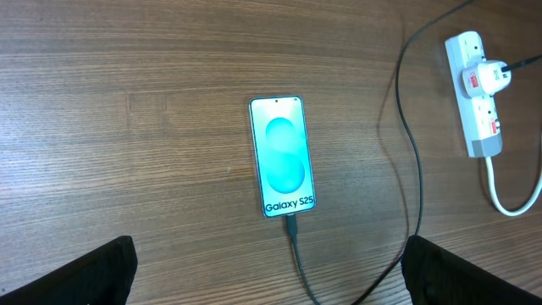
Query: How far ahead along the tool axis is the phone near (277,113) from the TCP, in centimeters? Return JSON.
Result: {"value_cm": 25.8}
